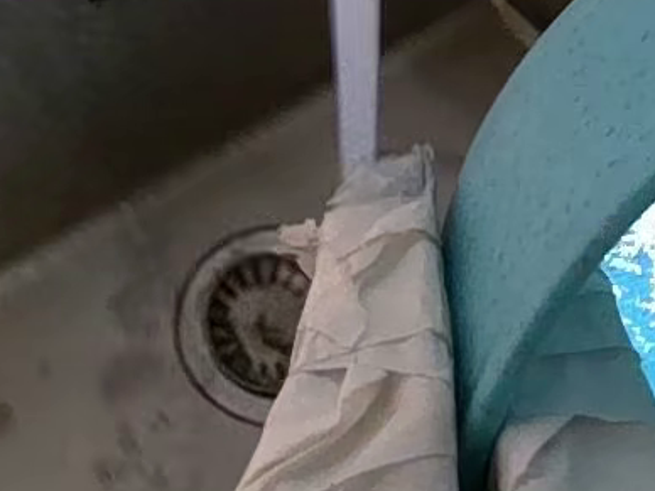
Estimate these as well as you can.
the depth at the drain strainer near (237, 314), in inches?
23.8 inches
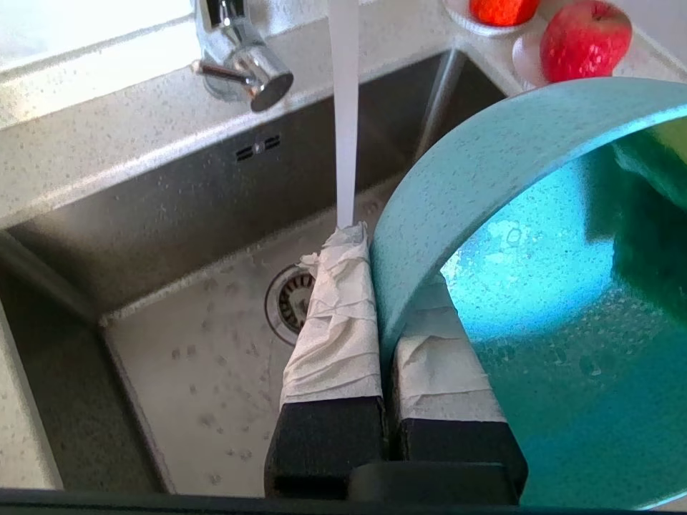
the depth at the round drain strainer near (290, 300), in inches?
23.2 inches
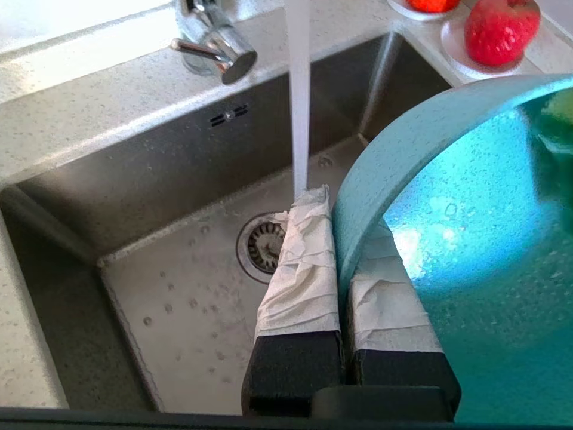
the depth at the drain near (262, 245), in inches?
23.3 inches
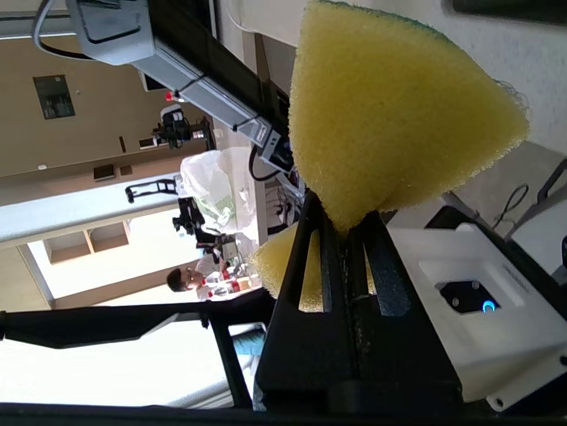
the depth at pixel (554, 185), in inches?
39.4 inches
